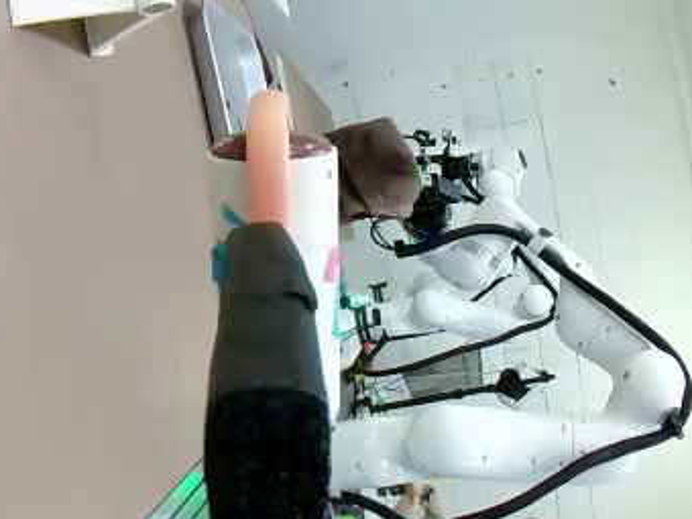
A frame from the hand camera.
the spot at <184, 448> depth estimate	60.0 centimeters
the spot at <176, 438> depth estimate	59.2 centimeters
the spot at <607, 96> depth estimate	427.0 centimeters
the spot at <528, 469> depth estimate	105.5 centimeters
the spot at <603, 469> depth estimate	111.0 centimeters
